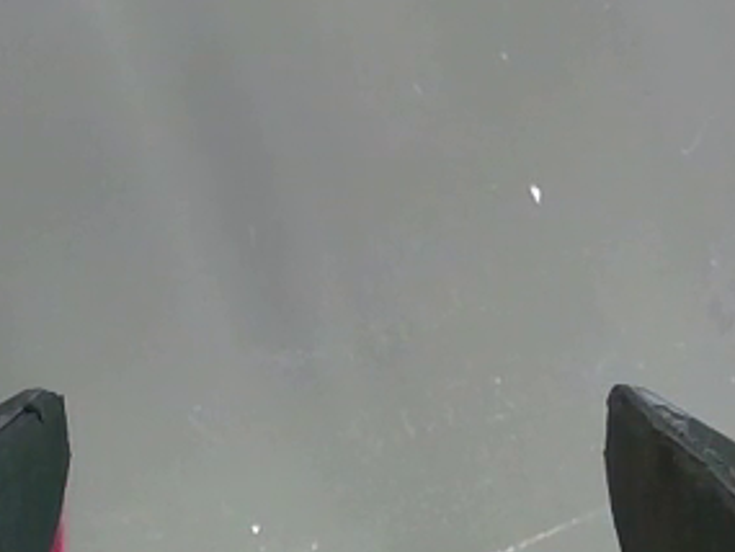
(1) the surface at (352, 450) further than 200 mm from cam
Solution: yes
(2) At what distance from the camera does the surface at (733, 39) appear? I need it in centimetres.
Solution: 40 cm
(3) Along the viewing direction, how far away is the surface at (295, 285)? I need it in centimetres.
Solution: 34 cm
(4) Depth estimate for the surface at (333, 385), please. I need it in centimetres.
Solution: 35 cm
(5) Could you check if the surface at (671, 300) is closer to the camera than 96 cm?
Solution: yes
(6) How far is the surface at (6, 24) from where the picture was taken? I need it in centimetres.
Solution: 32 cm
